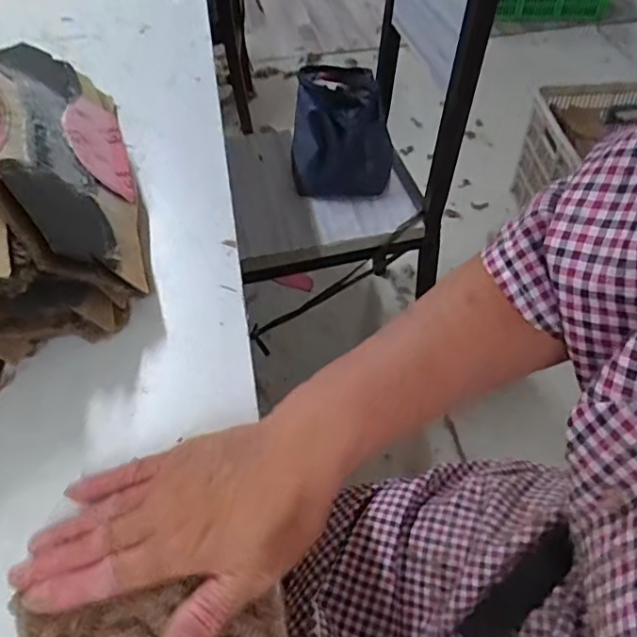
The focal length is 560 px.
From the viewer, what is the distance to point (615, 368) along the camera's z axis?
256 millimetres

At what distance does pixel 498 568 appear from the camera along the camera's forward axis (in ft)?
1.445

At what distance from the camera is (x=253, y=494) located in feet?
0.938

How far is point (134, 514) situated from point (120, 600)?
0.136 ft

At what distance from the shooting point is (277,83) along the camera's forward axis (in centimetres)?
203.0

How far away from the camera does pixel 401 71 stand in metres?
1.633

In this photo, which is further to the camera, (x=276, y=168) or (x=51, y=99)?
(x=276, y=168)

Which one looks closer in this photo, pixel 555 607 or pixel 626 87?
pixel 555 607

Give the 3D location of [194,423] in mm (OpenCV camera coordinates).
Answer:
(-82, 70, 374)

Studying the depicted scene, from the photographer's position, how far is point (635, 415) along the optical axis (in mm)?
249

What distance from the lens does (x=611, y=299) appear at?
11.06 inches

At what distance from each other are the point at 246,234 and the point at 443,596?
65.1cm

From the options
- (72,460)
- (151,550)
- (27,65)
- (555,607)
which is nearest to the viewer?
(151,550)

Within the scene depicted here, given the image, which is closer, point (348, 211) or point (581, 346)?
point (581, 346)

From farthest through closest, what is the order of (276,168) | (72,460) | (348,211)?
(276,168)
(348,211)
(72,460)

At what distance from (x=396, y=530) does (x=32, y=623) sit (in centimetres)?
31.0

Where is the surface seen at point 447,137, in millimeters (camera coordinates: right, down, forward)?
(183, -259, 805)

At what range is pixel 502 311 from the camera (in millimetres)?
333

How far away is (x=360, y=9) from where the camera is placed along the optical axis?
2320 mm

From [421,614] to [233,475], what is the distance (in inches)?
11.21

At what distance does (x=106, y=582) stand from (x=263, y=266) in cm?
66.8

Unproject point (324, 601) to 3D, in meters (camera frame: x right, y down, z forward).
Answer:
(0.005, 0.236, 0.471)

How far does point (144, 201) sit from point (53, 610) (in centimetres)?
35.6
